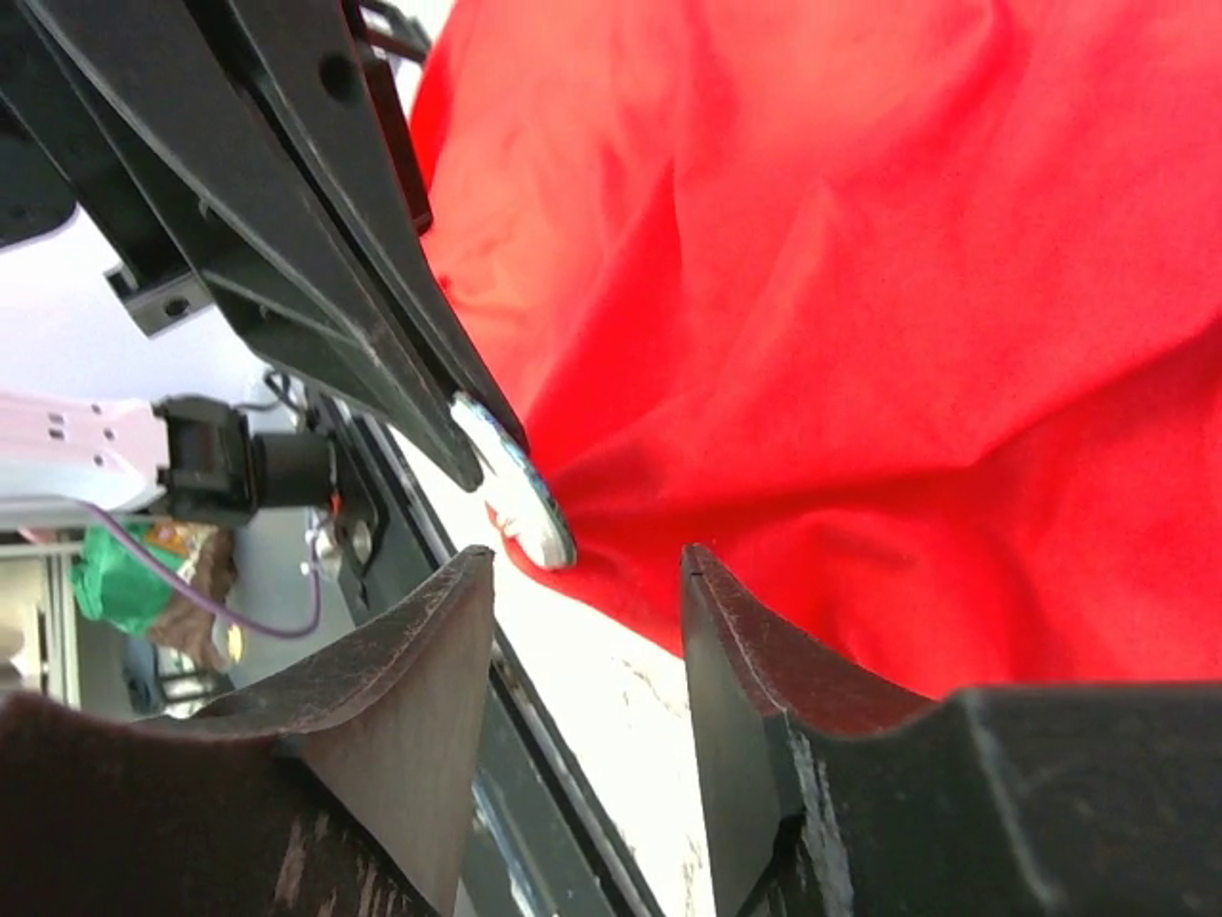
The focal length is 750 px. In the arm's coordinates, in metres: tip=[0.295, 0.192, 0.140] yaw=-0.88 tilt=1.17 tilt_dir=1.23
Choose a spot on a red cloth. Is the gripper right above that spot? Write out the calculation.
Red cloth: pixel (833, 287)
Where the gripper would land: (873, 538)
Gap right in the picture ≈ -0.005 m
Gap up in the picture ≈ 0.073 m
Picture right, in the arm's axes = (cos(yaw), sin(yaw)) = (cos(-0.88), sin(-0.88)) = (0.637, -0.771)
Picture up, in the arm's axes = (-sin(yaw), cos(yaw)) = (0.771, 0.637)
Move = gap right * picture right + gap up * picture up = -0.005 * (0.637, -0.771) + 0.073 * (0.771, 0.637) = (0.053, 0.050) m
New position = tip + move = (0.295, 0.192) + (0.053, 0.050) = (0.348, 0.242) m
Distance to move = sqrt(0.053^2 + 0.050^2) = 0.073 m
Lined up (within 0.02 m)? 0.073 >= 0.02, so no
